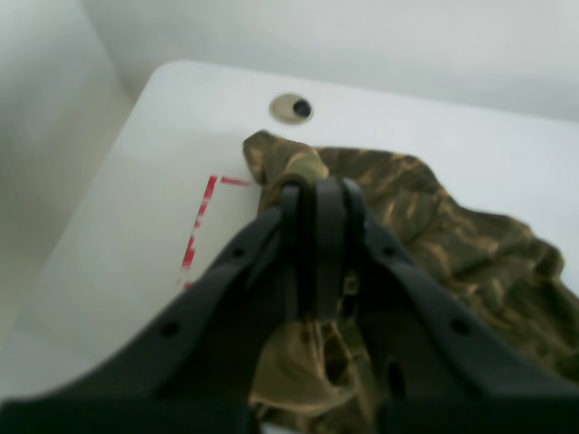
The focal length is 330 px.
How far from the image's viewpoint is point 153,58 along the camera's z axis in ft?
2.023

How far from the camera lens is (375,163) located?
446 mm

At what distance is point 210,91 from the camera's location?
0.535 meters

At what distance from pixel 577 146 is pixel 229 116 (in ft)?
1.735

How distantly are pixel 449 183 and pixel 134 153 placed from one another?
0.434m

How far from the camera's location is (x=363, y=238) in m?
0.090

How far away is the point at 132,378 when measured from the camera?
0.054m

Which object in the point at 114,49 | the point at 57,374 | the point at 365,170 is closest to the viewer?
the point at 57,374

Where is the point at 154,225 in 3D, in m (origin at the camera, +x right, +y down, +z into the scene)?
(-0.158, 0.011, 0.403)

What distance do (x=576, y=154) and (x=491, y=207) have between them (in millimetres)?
183

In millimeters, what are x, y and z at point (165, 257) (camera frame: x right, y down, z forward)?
(-137, 46, 379)

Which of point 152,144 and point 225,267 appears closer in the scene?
point 225,267

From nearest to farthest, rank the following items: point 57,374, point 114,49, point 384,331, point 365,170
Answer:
point 384,331, point 57,374, point 365,170, point 114,49

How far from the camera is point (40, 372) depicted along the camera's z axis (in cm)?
32.4

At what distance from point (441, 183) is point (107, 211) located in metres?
0.430

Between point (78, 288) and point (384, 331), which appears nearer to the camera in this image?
point (384, 331)

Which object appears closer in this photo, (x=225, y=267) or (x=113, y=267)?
(x=225, y=267)

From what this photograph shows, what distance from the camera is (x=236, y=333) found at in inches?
3.04

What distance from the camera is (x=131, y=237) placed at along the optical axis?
39.5 cm

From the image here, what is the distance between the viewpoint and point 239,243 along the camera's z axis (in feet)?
0.297

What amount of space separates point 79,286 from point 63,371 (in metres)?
0.084

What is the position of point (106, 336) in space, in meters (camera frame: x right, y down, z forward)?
(-0.178, 0.117, 0.336)
